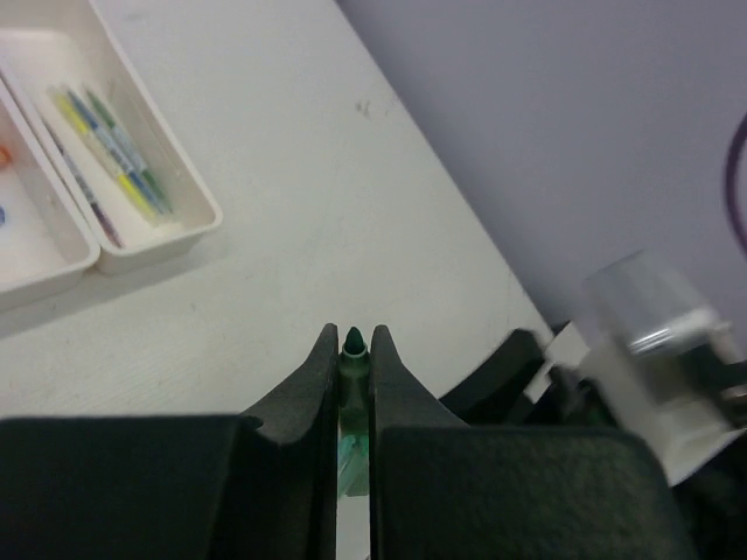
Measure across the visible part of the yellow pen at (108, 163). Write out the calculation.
Real size ≈ 14.7 cm
Edges: (50, 88), (152, 219)
Size in the image = √((152 − 50)² + (219 − 88)²) = 166 px
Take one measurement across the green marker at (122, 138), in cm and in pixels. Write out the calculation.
Real size ≈ 13.9 cm
Edges: (89, 90), (171, 211)
Size in the image = √((171 − 89)² + (211 − 90)²) = 146 px
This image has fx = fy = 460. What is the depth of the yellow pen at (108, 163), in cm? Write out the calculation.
Distance = focal length × real size ÷ size in the image = 460 × 14.7 ÷ 166 = 40.7 cm
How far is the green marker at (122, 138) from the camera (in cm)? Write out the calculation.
Distance = focal length × real size ÷ size in the image = 460 × 13.9 ÷ 146 = 43.8 cm
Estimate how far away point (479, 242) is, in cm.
69.1
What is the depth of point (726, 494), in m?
0.192
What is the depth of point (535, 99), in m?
0.645
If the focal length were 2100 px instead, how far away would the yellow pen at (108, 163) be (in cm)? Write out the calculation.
Distance = focal length × real size ÷ size in the image = 2100 × 14.7 ÷ 166 = 186.0 cm
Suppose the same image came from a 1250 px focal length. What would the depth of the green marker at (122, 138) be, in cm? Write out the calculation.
Distance = focal length × real size ÷ size in the image = 1250 × 13.9 ÷ 146 = 119.0 cm
